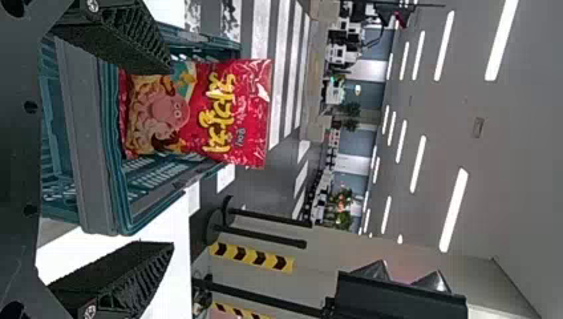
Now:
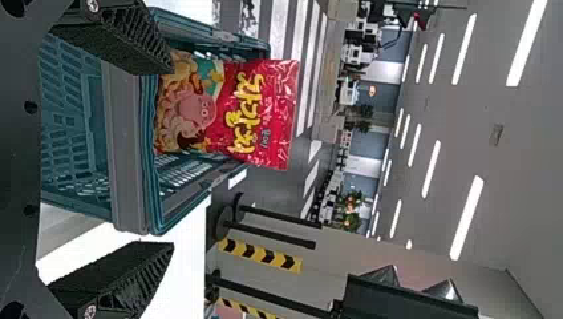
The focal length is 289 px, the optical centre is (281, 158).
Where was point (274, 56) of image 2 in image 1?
[257, 57]
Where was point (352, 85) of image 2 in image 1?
[338, 85]
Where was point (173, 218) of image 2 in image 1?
[143, 218]
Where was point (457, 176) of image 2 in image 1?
[443, 169]
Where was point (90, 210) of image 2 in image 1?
[58, 214]
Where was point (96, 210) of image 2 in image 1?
[64, 214]
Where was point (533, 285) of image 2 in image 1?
[517, 271]
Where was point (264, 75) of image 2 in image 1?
[237, 74]
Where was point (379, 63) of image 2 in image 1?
[363, 61]
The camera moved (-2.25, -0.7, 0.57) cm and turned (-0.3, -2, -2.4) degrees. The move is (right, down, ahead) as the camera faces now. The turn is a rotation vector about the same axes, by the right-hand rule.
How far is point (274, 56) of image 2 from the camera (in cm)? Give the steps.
Match in image 1: (257, 57)
Lens distortion: small
Corrected for the turn = (257, 57) rotated by (0.3, 2, 2.4) degrees = (271, 55)
Shift in x = 271 - 274 = -3 px, too small to triangulate
Estimated depth ≈ 318.1 cm
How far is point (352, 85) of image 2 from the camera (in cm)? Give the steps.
Match in image 1: (338, 85)
Lens distortion: small
Corrected for the turn = (338, 85) rotated by (0.3, 2, 2.4) degrees = (352, 86)
Shift in y = 86 - 85 = 1 px, too small to triangulate
Estimated depth ≈ 888.9 cm
